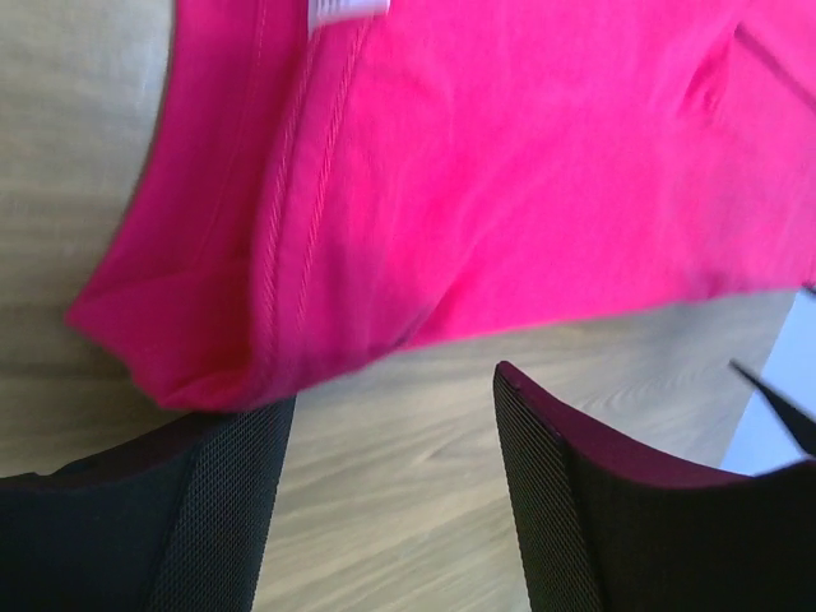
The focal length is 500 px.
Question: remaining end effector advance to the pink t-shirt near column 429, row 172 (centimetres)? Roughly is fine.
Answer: 5 centimetres

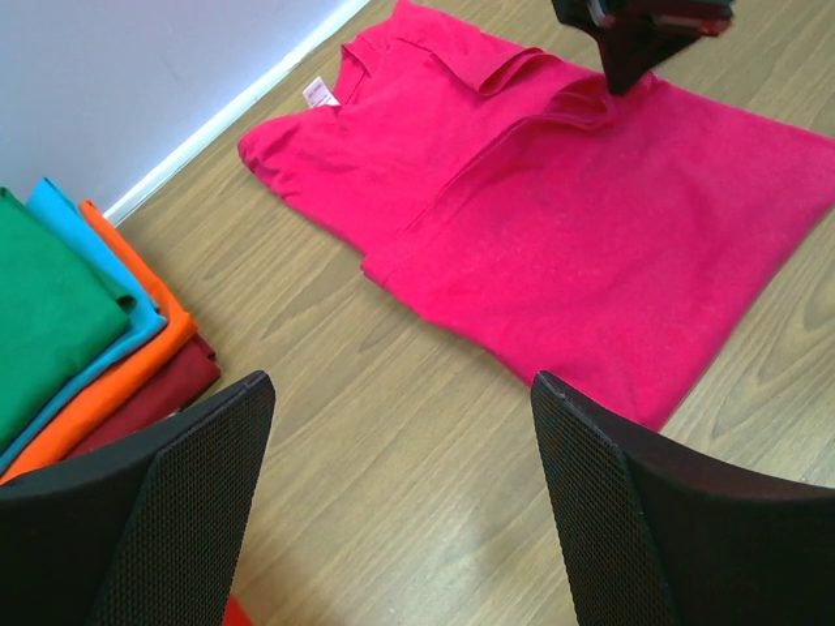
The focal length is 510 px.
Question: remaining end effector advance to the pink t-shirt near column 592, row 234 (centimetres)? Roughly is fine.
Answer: 20 centimetres

